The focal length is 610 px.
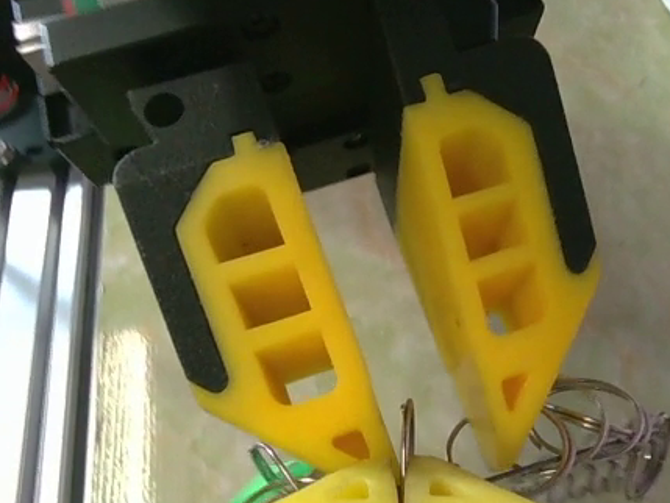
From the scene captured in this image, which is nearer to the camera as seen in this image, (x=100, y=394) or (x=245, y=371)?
(x=245, y=371)

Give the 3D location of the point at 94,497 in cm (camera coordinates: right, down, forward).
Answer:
(-10.9, 11.3, 28.7)

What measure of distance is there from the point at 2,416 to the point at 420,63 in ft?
0.976

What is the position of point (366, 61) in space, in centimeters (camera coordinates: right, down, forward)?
(0.6, -3.6, 11.5)

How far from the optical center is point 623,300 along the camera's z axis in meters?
0.323

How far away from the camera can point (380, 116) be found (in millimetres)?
120

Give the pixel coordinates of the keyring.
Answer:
(406, 424)

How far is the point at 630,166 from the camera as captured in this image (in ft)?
1.207

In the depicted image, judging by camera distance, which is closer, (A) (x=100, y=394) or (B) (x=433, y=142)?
(B) (x=433, y=142)

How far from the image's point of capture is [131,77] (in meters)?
0.103

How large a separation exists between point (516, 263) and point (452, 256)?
0.036 feet

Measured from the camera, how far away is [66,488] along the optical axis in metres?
0.292

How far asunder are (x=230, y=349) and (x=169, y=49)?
49 millimetres

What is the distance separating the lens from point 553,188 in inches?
3.86

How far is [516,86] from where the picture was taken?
9.8cm

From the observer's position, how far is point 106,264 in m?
0.347

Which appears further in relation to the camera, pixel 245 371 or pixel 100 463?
pixel 100 463
